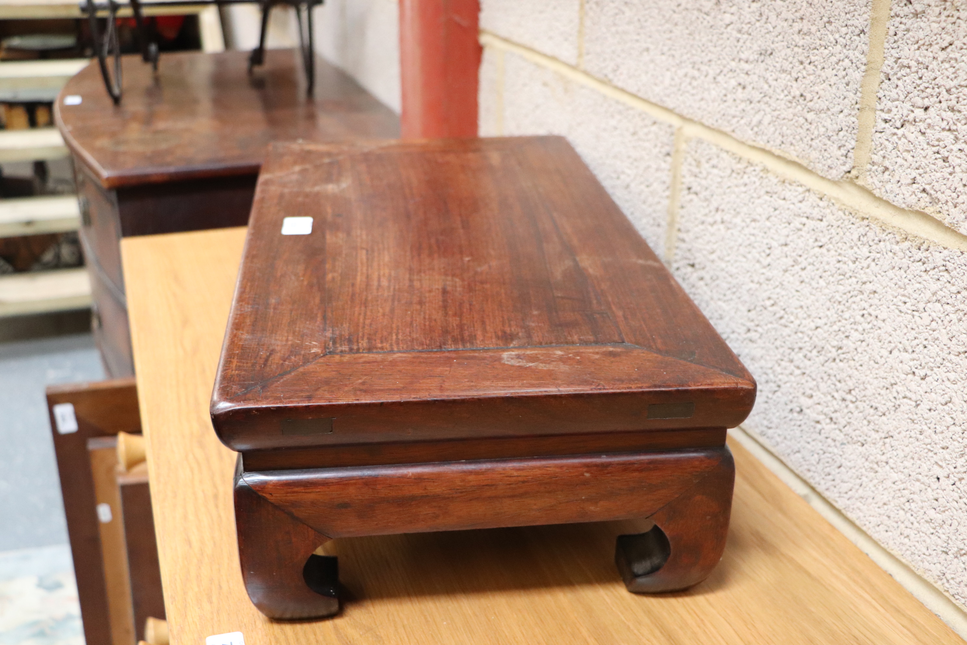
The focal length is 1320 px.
1. Are the camera and the scrolled foot at (283, 561) separated by more than 63 inches?
Nope.
2. Looking at this photo, what's the depth of the chinese hardwood low table at (462, 364)?
34.2 inches.
3. quick check: pixel (764, 252) or pixel (271, 547) closer to cam?
Pixel (271, 547).
4. How far back from the lens is pixel (288, 409)?
32.7 inches.
